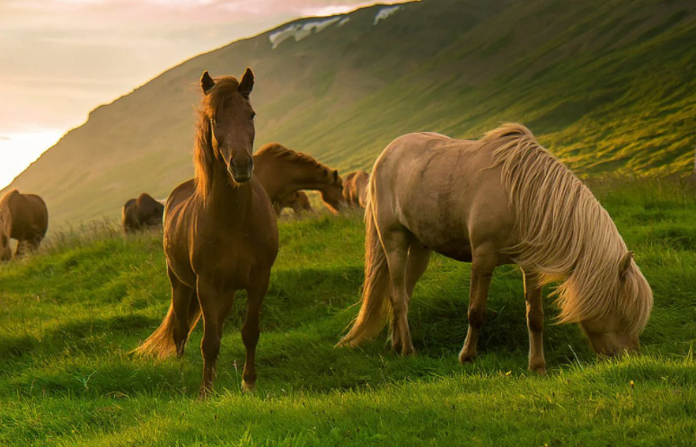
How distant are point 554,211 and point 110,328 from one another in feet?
18.3

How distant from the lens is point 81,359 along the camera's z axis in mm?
7059

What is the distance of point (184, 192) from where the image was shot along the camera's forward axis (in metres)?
7.69

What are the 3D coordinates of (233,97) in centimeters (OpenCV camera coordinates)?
(-92, -101, 564)

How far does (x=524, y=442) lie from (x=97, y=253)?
10293 mm

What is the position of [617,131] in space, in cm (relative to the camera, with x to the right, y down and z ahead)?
(2830, -967, 7375)

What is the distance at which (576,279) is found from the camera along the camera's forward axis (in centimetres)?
611

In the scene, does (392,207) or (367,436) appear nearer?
(367,436)

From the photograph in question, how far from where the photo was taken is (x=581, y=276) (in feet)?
19.9

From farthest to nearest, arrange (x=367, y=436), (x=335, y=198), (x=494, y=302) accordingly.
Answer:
1. (x=335, y=198)
2. (x=494, y=302)
3. (x=367, y=436)

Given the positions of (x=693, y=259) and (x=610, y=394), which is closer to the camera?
(x=610, y=394)

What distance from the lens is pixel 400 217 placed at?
7801mm

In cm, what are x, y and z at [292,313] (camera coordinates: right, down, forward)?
(-70, 114, 884)

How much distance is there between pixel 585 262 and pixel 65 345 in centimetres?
588

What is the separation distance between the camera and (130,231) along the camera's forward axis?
2041cm

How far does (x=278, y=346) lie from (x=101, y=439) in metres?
3.01

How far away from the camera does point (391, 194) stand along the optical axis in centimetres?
804

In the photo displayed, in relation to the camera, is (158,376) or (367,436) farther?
(158,376)

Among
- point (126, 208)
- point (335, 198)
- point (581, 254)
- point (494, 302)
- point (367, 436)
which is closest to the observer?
point (367, 436)

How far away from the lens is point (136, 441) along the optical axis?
4457mm

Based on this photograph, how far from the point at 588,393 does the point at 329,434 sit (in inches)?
69.6

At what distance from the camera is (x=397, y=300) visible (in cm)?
770

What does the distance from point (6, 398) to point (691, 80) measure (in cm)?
8042
